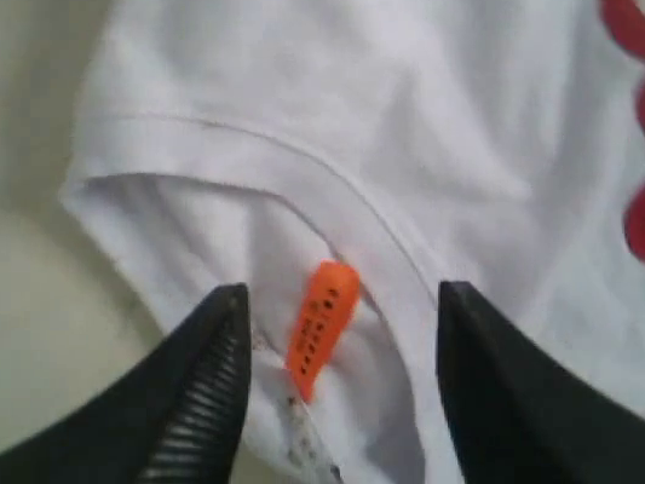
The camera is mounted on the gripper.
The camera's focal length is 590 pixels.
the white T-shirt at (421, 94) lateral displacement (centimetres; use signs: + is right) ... +3
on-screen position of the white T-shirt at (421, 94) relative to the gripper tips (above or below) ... above
